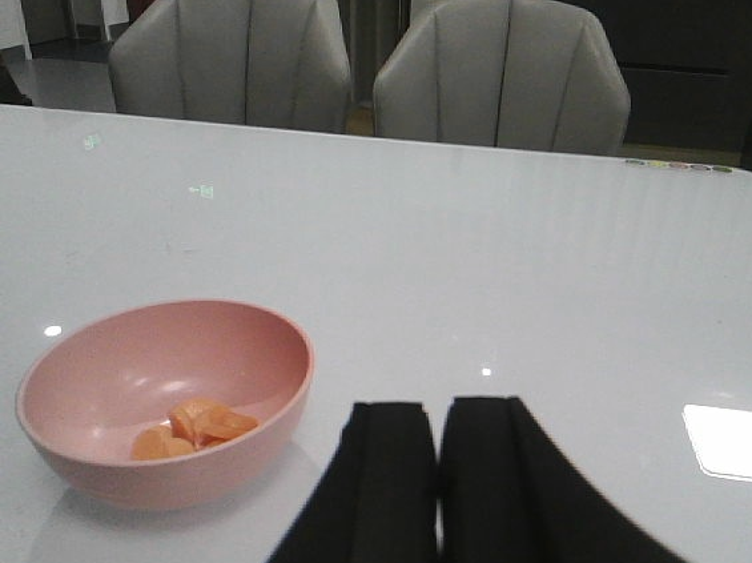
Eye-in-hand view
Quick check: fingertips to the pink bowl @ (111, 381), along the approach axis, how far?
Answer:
About 0.206 meters.
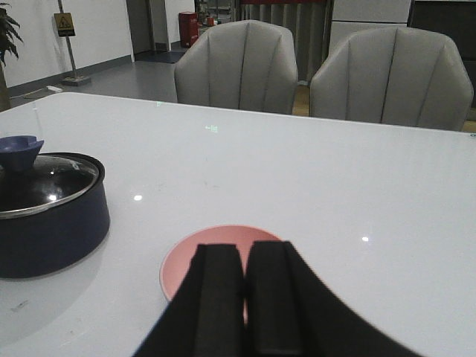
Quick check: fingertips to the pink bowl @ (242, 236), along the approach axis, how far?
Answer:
About 0.259 meters.
